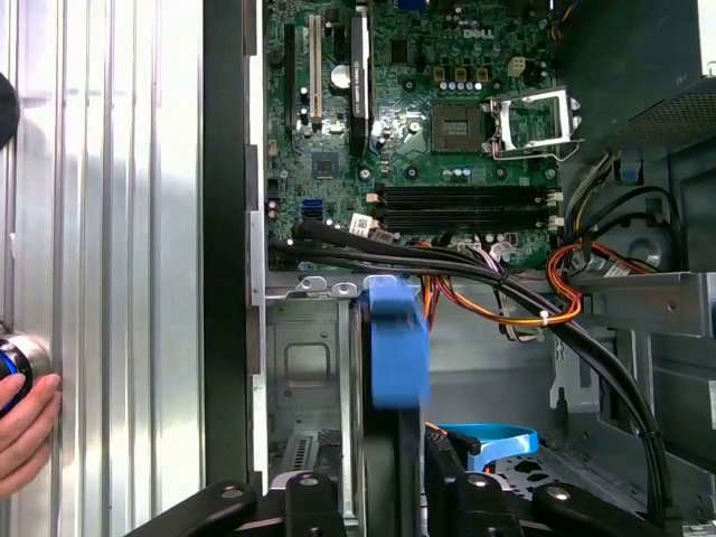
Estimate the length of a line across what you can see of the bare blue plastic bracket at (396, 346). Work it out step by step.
Real size ≈ 1.6 cm
Endpoints: (371, 347), (428, 345)
Size in pixels = √((428 - 371)² + (347 - 345)²) = 57 px
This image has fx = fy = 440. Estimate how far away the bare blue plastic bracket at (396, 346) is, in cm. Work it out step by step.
Depth = focal length × real size / size in pixels = 440 × 1.6 / 57 = 12.4 cm
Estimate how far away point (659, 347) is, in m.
0.260
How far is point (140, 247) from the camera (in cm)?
36.9
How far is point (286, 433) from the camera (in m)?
0.362
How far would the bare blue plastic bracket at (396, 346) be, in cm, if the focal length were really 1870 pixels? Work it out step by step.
Depth = focal length × real size / size in pixels = 1870 × 1.6 / 57 = 52.5 cm
